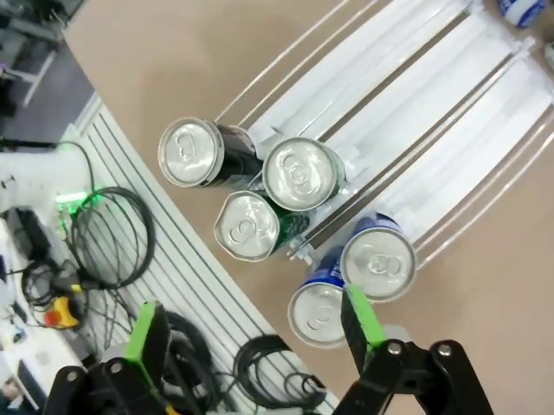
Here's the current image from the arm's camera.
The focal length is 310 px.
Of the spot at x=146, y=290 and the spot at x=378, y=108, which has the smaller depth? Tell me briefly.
I'd say the spot at x=378, y=108.

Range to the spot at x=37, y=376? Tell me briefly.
I'd say 74.1 centimetres.

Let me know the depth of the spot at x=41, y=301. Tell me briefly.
Looks like 65.7 centimetres.

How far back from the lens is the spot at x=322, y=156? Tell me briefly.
Approximately 20.7 centimetres.

